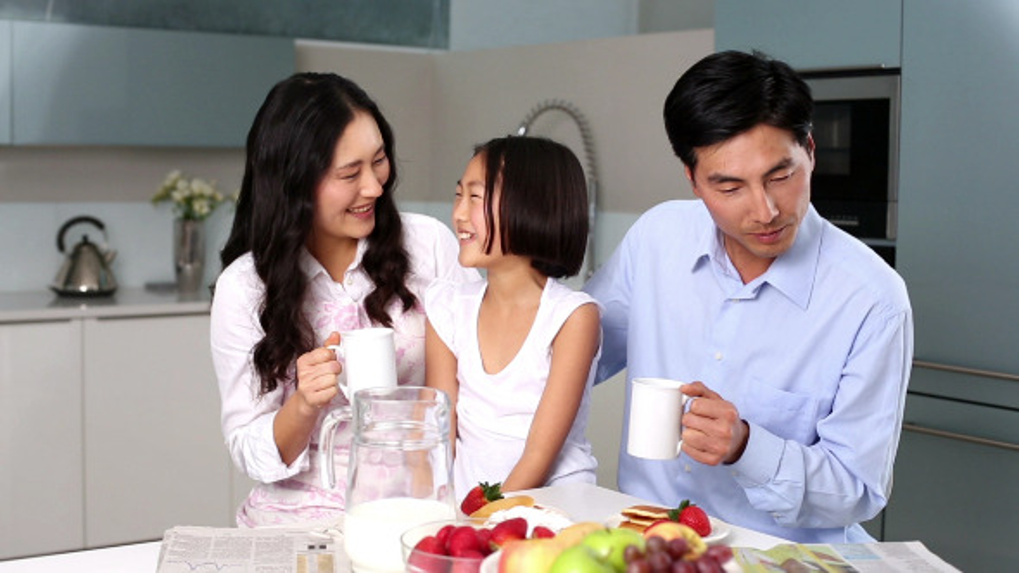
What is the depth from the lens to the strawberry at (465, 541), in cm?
119.8
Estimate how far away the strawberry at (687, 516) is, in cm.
158.9
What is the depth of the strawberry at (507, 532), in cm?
125.9
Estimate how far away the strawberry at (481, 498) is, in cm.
166.9
